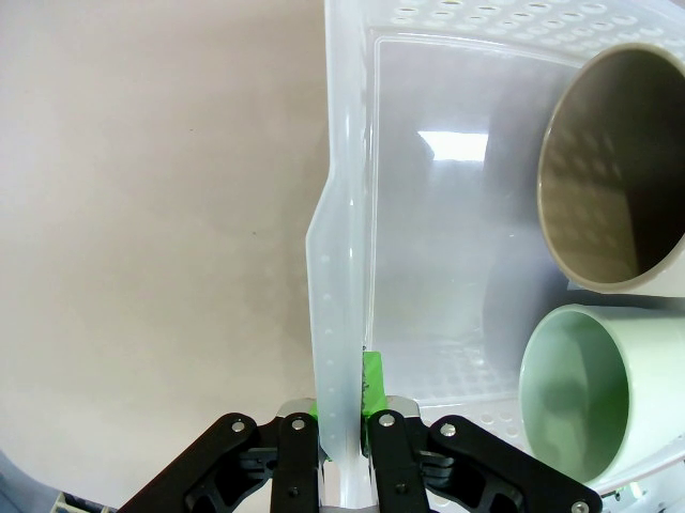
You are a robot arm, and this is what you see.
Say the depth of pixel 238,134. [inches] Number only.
6.4
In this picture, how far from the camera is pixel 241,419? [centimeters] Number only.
10.6
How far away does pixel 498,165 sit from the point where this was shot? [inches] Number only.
6.7
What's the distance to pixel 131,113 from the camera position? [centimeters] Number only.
15.8
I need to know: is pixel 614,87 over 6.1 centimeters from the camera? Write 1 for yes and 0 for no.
1
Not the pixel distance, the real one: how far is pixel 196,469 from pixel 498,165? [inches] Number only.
6.8
